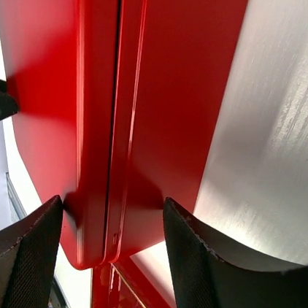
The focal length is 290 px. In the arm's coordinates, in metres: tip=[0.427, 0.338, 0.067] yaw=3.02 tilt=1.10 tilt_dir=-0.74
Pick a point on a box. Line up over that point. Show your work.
Box: at (98, 177)
Where the gripper would land: (112, 203)
Gap right in the image ≈ 0.017 m (measured parallel to the ground, though from here the point appears left of the landing spot)
Gap up in the image ≈ 0.022 m
Image right, in the arm's axes = (cos(yaw), sin(yaw)) = (cos(3.02), sin(3.02)) = (-0.993, 0.121)
Image up, in the arm's axes = (-sin(yaw), cos(yaw)) = (-0.121, -0.993)
Move = gap right × image right + gap up × image up = 0.017 × (-0.993, 0.121) + 0.022 × (-0.121, -0.993) = (-0.020, -0.020) m
Goal = tip + move = (0.427, 0.338) + (-0.020, -0.020) = (0.407, 0.318) m
Distance to move = √((-0.020)² + (-0.020)²) = 0.028 m
Lined up before moving (within 0.02 m)? 0.028 ≥ 0.02, so no
